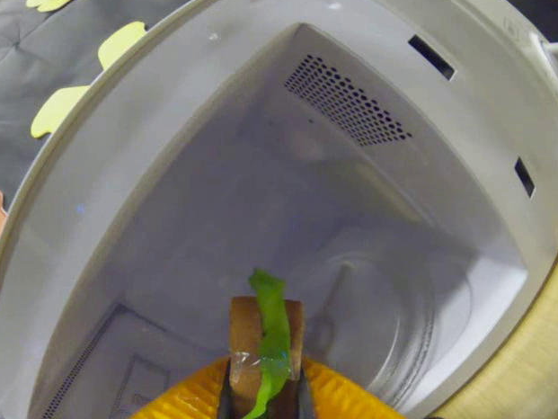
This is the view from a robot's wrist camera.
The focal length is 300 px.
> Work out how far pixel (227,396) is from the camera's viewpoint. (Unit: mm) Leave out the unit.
88
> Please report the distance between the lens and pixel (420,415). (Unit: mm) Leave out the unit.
128
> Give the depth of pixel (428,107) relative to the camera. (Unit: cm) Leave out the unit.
9.1
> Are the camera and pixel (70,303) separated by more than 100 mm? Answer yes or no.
no
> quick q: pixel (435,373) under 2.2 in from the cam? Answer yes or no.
no
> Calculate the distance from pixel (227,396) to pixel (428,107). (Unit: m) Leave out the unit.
0.147
